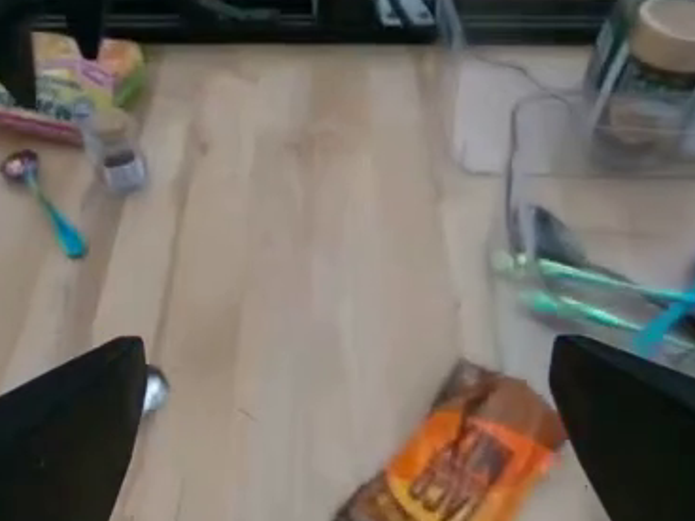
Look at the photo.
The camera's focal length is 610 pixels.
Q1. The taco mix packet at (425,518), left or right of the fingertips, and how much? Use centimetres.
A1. right by 5.7

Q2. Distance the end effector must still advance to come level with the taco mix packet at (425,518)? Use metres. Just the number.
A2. 0.140

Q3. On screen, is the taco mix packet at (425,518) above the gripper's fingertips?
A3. no

